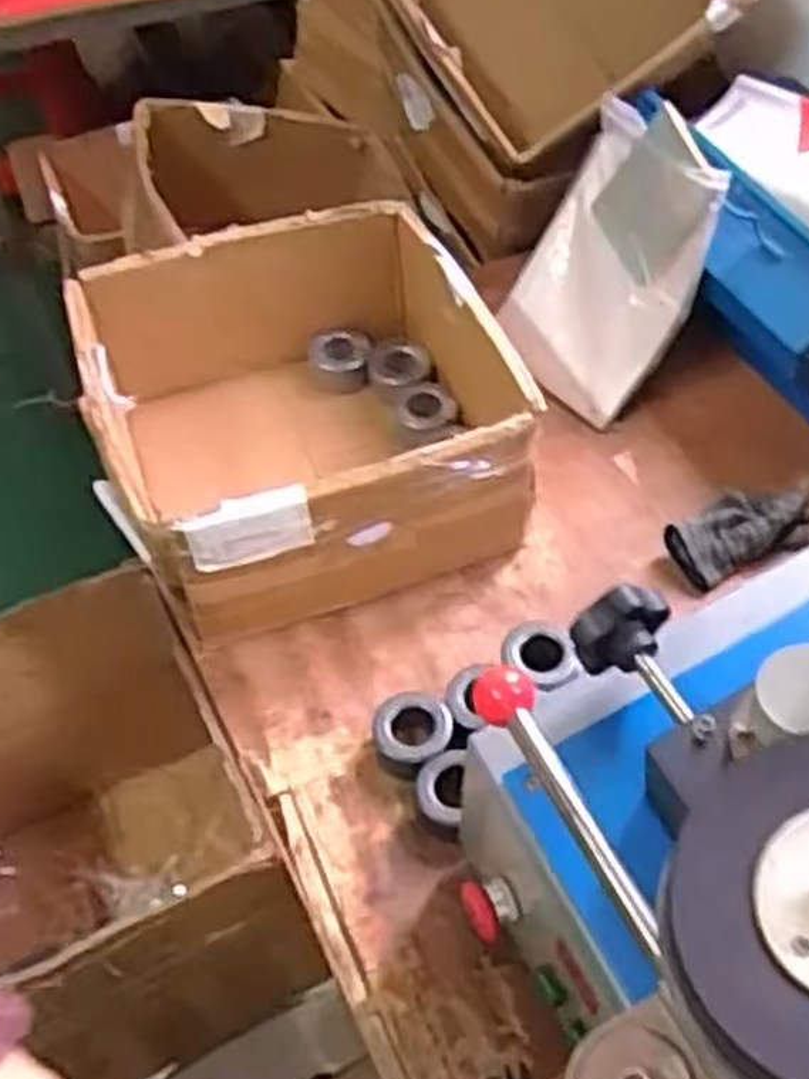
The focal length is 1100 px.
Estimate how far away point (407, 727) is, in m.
0.863
